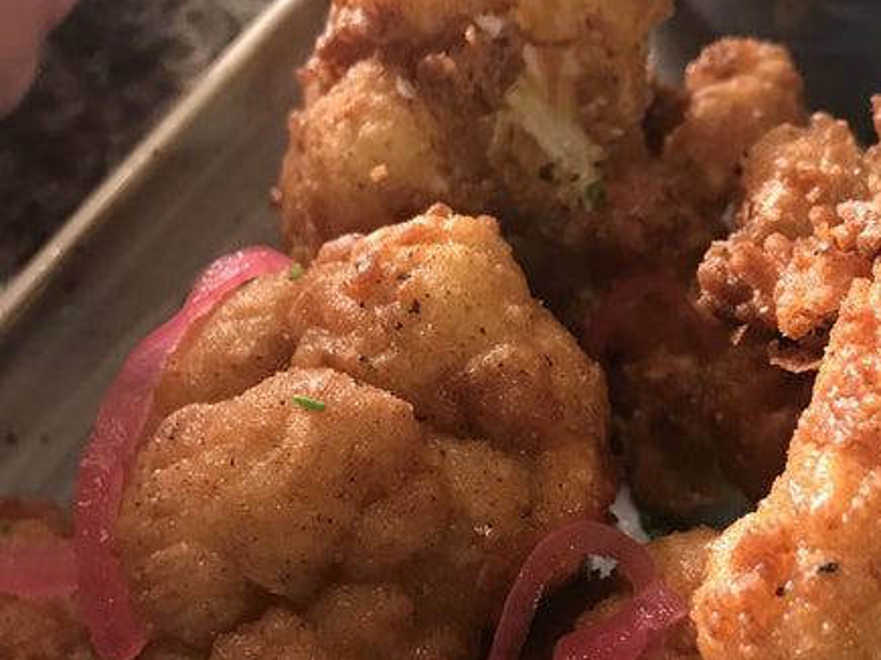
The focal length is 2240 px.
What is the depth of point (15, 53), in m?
0.275
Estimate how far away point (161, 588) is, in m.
0.202
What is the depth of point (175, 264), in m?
0.257
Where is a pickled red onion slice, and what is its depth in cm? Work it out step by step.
Position in the image: (120, 444)
Edge pixels: (92, 638), (221, 258)
Size in the image = sqrt((221 - 92)**2 + (638 - 258)**2) = 401 px
Actual size ~ 3.8 cm
Depth = focal length * actual size / size in the image = 2240 * 3.8 / 401 = 21.2 cm
